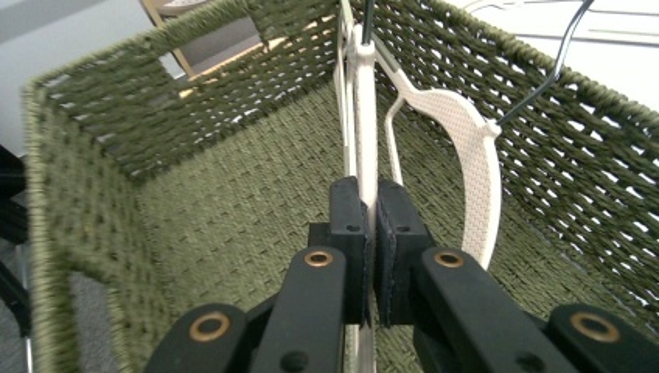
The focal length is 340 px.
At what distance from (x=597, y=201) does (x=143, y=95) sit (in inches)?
12.58

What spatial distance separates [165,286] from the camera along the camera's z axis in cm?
25.5

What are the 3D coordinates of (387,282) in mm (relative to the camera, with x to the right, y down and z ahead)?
(14, 23, 81)

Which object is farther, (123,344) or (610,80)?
(610,80)

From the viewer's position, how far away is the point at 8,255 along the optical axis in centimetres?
106.0

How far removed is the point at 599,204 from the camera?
0.602ft

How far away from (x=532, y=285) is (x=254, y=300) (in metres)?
0.186

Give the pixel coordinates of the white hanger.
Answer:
(366,117)

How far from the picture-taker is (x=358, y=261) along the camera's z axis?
0.079 meters

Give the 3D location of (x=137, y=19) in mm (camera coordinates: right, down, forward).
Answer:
(-661, -575, 1149)

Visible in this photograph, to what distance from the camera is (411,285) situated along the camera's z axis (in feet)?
0.258

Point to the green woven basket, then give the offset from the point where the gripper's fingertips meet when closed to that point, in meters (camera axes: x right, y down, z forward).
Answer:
[101, 193], offset (-0.170, -0.003, 0.122)

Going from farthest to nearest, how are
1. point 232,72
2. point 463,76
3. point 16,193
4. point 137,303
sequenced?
point 16,193 → point 232,72 → point 463,76 → point 137,303

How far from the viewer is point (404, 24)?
0.247 meters

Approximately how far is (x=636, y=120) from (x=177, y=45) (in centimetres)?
28.7

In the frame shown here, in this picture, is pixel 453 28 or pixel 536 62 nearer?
pixel 536 62

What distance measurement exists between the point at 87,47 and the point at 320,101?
1.184m

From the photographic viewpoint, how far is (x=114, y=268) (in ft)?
0.649

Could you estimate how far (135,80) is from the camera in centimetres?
26.0
